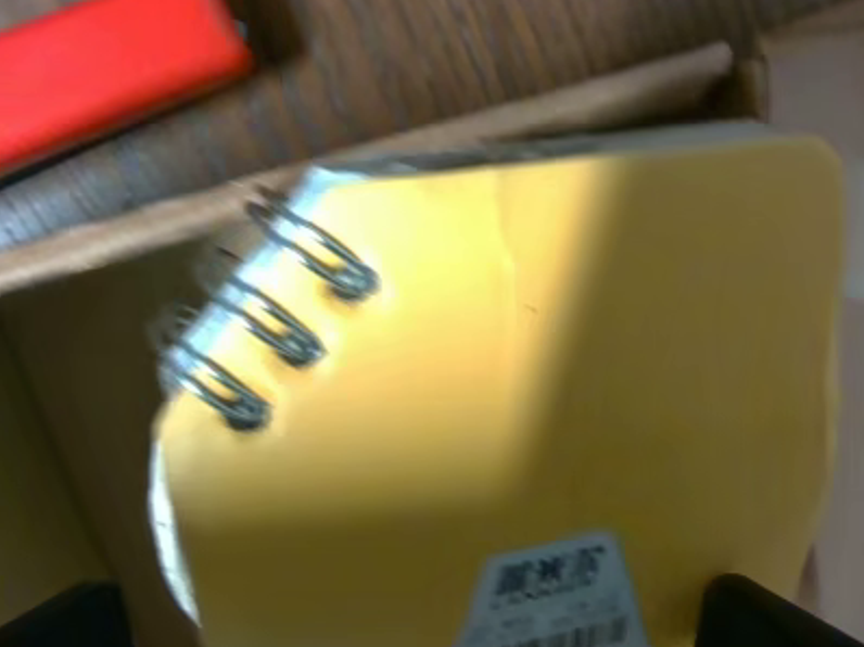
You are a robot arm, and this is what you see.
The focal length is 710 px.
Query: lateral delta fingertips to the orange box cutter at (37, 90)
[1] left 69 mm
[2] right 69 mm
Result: [1] left 69 mm
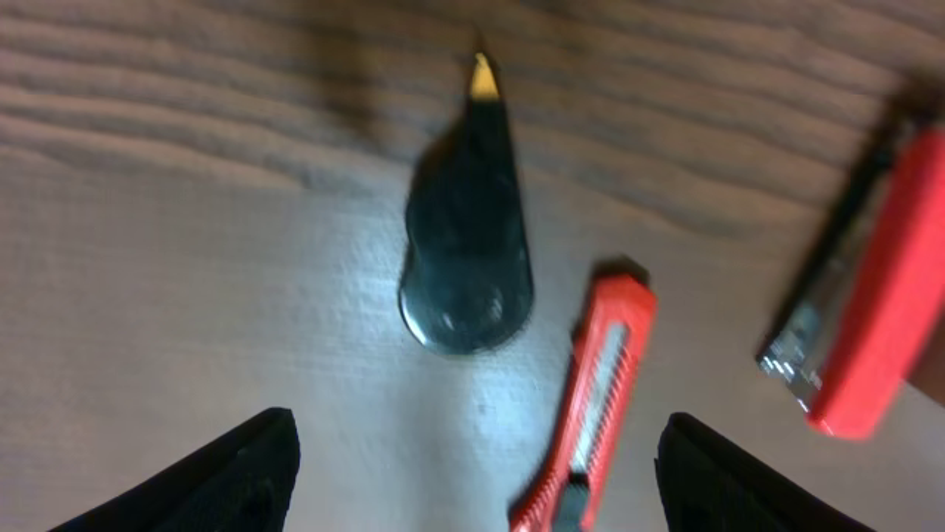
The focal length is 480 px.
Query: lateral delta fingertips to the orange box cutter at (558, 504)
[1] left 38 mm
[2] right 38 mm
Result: [2] right 38 mm
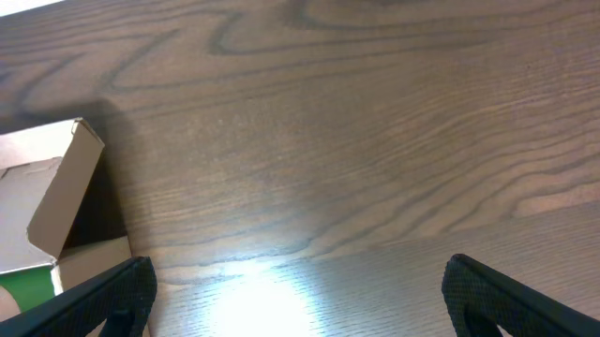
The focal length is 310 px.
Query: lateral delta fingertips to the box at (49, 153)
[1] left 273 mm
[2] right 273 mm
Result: [1] left 273 mm
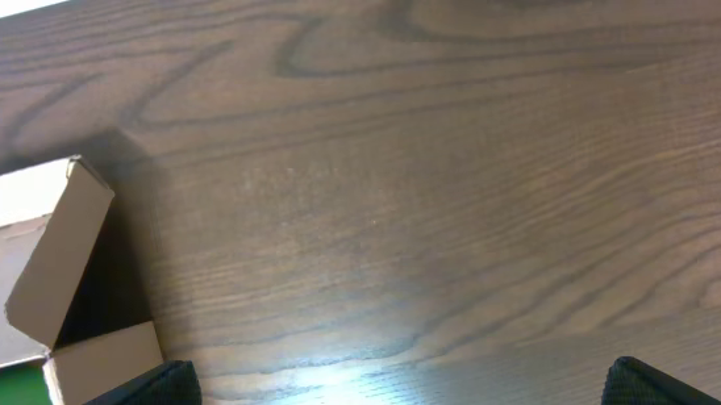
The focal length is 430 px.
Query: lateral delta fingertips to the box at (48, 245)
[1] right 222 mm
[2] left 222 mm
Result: [2] left 222 mm
